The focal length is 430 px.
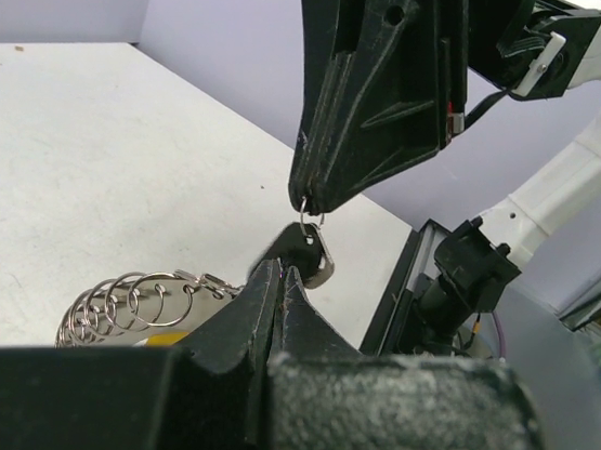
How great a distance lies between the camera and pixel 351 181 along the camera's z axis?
0.17 m

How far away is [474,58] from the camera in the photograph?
0.25 metres

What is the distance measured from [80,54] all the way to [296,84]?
39.4cm

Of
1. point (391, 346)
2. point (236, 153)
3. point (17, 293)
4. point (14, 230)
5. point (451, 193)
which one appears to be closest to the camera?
point (17, 293)

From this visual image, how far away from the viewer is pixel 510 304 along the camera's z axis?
0.73 meters

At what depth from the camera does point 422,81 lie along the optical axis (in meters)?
0.18

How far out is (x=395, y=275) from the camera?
2.106 ft

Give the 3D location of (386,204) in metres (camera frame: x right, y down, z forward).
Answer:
(0.170, -0.040, 0.854)

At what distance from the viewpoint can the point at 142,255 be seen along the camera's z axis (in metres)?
0.44

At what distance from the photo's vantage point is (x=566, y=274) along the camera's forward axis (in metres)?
0.76

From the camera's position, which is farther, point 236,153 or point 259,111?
point 259,111

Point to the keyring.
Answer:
(313,253)

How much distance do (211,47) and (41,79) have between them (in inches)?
14.11

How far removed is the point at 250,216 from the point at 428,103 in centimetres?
42.2

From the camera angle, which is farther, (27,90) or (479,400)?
(27,90)

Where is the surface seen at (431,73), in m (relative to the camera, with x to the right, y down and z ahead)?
(0.055, -0.064, 0.180)

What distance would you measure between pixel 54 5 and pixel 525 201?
788 mm

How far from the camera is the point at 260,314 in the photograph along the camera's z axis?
96 millimetres
